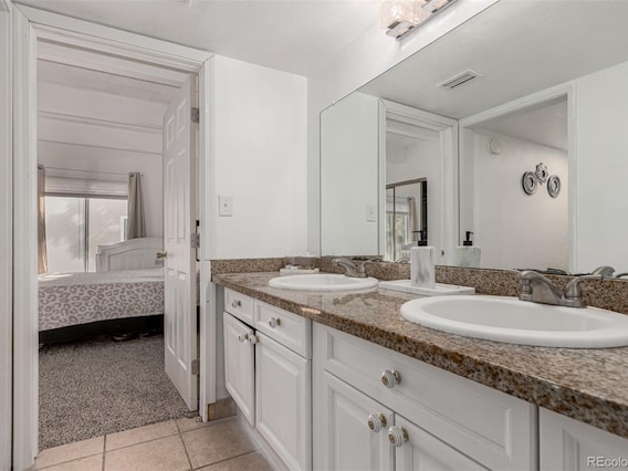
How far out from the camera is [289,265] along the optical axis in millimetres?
2104

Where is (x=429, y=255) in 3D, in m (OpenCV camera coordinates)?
(0.41, 0.07, 1.25)

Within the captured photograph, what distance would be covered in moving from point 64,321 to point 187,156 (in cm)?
207

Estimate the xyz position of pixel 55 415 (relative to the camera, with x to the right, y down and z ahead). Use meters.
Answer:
(-1.46, 1.01, 1.93)

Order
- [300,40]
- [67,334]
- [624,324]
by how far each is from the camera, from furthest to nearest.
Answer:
[67,334] > [300,40] > [624,324]

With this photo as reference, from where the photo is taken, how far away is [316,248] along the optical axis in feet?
7.15

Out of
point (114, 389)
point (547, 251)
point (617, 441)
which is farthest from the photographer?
point (114, 389)

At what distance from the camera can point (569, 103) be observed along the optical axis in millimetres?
1028

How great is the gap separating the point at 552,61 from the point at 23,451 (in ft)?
8.25

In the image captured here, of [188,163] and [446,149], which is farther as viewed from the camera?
[188,163]

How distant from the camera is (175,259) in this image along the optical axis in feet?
7.39

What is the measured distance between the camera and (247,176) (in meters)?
2.05

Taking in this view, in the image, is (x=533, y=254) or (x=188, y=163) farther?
(x=188, y=163)

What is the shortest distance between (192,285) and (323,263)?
769 millimetres

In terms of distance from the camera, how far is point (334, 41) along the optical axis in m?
1.88

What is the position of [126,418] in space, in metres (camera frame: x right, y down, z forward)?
(-1.04, 1.02, 1.91)

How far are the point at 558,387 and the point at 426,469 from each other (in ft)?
1.26

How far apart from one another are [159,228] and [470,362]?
202 inches

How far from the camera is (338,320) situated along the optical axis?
0.90 m

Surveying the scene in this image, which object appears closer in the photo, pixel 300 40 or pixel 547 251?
pixel 547 251

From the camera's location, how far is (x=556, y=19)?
107 cm

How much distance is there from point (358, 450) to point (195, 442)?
1.17 m

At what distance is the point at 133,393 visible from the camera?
86.9 inches
